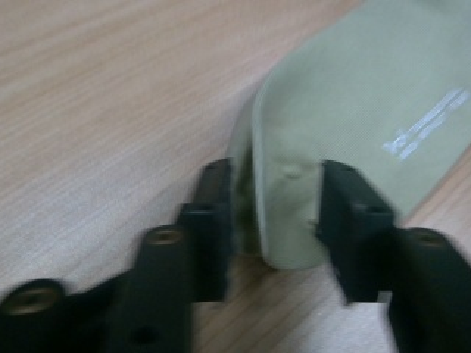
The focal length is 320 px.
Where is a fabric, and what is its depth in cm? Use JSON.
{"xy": [379, 100], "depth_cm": 12.7}
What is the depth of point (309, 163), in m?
0.111
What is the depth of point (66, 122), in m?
0.131
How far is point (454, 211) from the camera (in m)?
0.129
